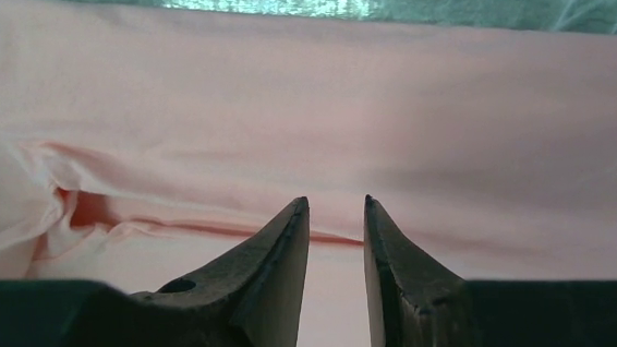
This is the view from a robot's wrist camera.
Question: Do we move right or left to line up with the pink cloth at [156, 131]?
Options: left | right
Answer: left

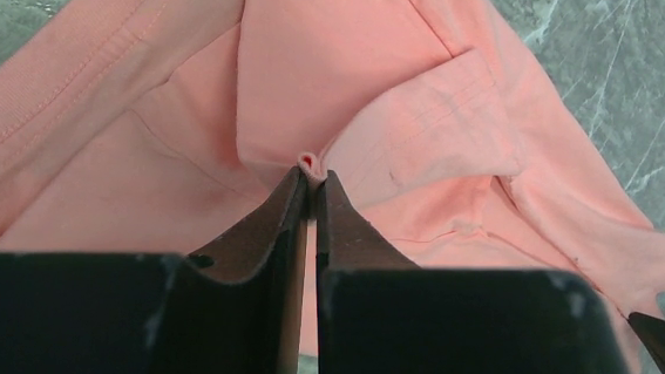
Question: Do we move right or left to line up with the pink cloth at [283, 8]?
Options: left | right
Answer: left

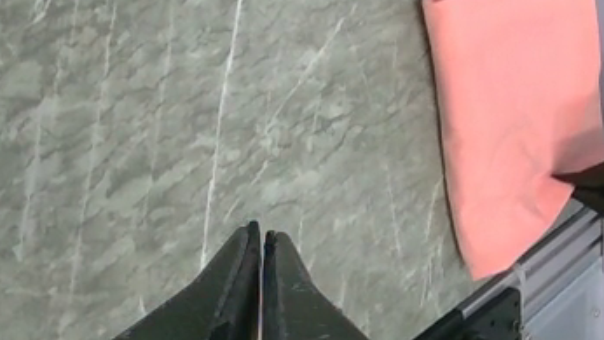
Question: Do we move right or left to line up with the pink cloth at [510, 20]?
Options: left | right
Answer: right

